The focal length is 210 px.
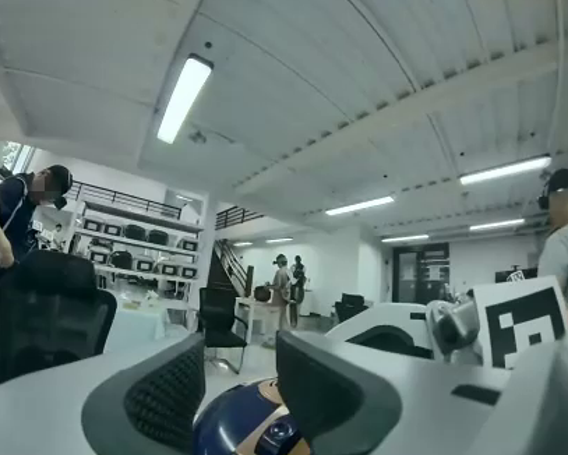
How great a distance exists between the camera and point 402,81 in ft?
5.27

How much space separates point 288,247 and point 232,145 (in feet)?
10.59

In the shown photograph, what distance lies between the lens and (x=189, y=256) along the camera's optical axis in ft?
10.10

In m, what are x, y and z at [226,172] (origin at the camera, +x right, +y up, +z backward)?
(-0.936, 0.937, -3.366)

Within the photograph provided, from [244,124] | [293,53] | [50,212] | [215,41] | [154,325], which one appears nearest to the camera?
[215,41]

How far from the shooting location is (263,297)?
350.5cm

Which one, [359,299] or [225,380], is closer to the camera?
[225,380]

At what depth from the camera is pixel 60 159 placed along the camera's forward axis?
4.18 meters

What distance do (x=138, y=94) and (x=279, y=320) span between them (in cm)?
366.1

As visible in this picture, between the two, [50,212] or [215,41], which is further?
[50,212]

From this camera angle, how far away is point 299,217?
4.81 meters

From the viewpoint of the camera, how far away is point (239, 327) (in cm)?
367.1

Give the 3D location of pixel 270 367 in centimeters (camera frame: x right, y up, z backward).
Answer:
(-12.0, -184.0, -244.9)

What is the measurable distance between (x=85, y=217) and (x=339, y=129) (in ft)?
10.99

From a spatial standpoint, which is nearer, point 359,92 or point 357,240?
point 359,92

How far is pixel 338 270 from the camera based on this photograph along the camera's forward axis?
15.584 feet

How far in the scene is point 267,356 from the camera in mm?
2817

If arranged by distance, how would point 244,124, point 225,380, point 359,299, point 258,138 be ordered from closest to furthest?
1. point 225,380
2. point 244,124
3. point 258,138
4. point 359,299

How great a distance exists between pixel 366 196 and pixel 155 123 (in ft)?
11.75

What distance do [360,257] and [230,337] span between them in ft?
11.06

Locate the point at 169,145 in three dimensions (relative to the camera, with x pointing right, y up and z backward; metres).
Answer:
(-1.590, 1.198, -2.602)

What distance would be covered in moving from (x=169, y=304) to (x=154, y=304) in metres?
0.75

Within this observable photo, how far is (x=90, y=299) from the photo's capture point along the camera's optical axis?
1.993ft
